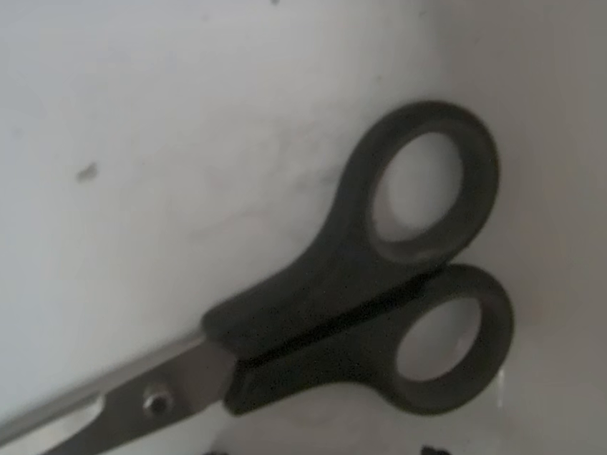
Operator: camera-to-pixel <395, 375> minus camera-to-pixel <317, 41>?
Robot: I'd say 0.024 m.
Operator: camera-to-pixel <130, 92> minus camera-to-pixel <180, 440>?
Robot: I'd say -0.022 m.
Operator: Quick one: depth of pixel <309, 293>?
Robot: It's about 0.093 m away.
